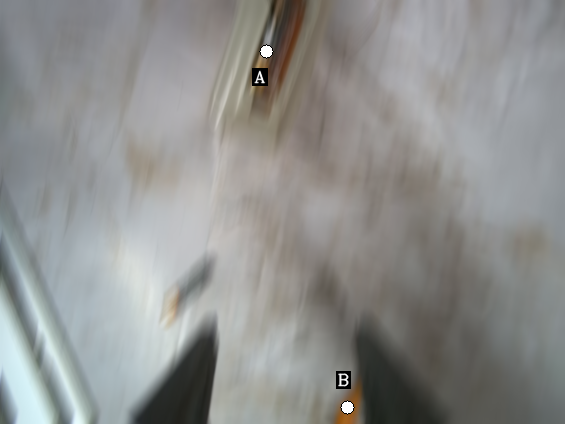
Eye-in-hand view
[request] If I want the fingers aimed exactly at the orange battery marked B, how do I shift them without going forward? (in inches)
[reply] right 1.9, down 5.6
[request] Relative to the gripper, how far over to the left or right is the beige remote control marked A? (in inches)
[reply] left 0.3
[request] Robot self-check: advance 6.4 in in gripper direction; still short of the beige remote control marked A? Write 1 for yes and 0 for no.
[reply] 0
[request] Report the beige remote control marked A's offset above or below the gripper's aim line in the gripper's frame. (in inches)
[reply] up 3.4
